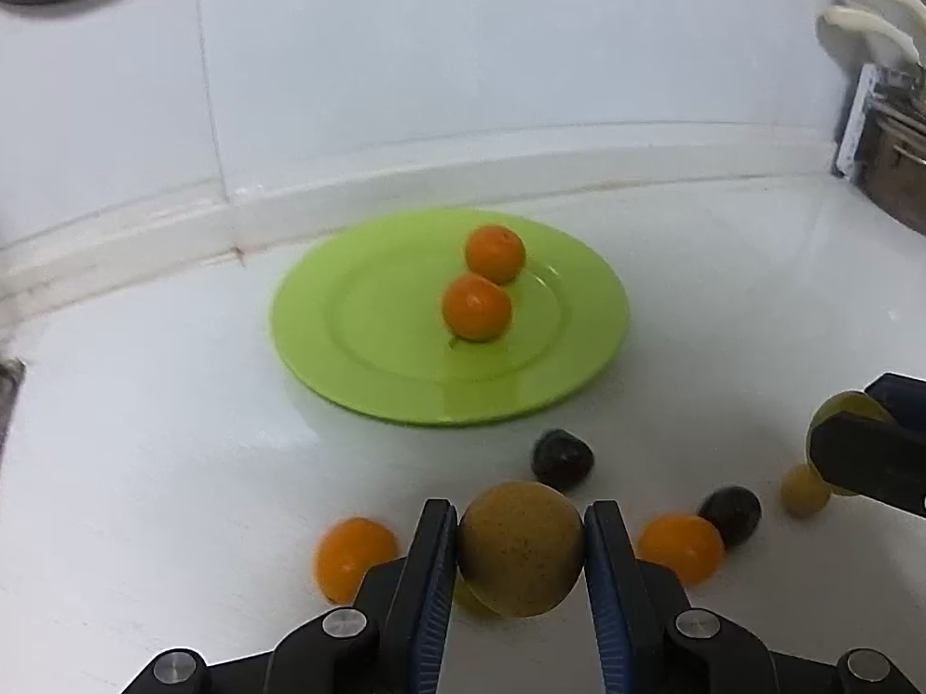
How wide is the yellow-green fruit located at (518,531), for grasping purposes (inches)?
roughly 1.0 in
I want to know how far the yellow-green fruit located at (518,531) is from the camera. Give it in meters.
roughly 0.110 m
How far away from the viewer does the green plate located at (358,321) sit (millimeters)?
roughly 342 mm
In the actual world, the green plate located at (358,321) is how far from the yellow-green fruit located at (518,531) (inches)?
roughly 10.2 in
